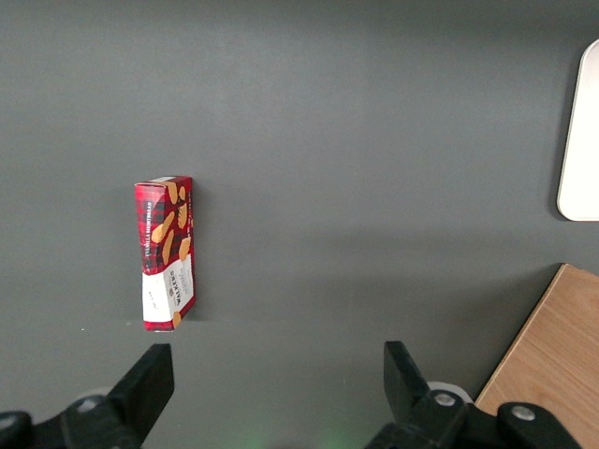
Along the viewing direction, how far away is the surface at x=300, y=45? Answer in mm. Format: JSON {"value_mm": 500}
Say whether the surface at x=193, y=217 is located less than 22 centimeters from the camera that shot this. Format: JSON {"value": false}
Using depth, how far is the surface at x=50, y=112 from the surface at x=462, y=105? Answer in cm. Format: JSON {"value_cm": 59.1}
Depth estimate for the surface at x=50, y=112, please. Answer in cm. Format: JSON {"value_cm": 51.4}
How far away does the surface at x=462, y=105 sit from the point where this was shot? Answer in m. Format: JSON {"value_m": 0.522}
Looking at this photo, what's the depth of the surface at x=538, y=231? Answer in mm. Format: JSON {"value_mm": 568}
